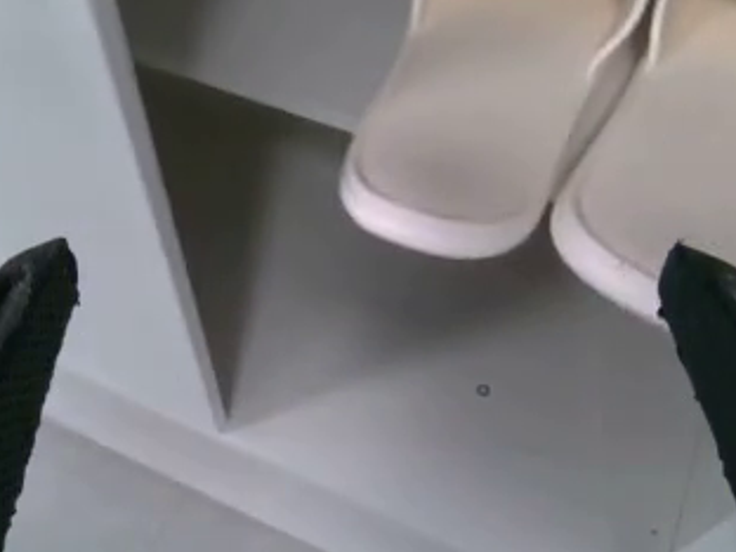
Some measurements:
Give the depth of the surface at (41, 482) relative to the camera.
0.507 m

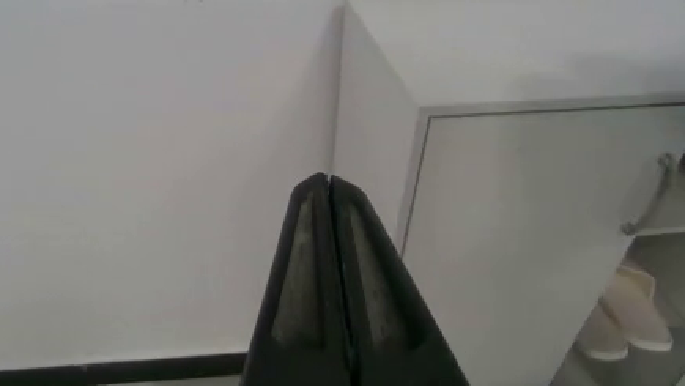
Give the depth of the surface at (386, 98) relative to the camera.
0.437 m

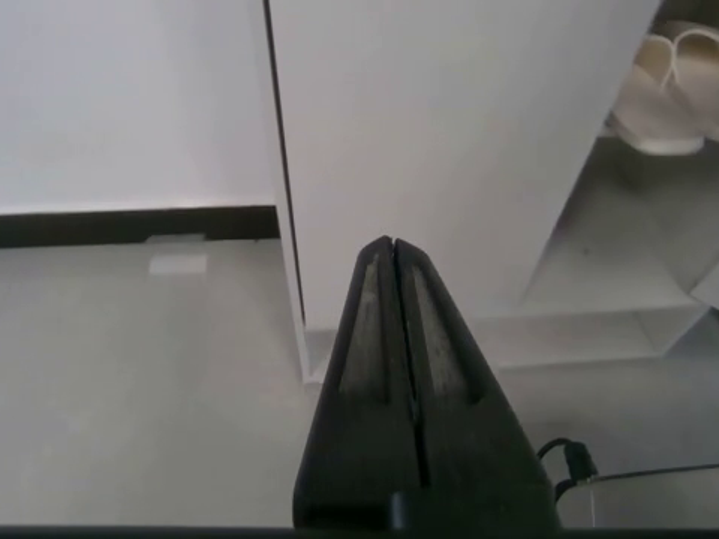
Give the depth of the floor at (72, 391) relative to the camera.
0.560 m

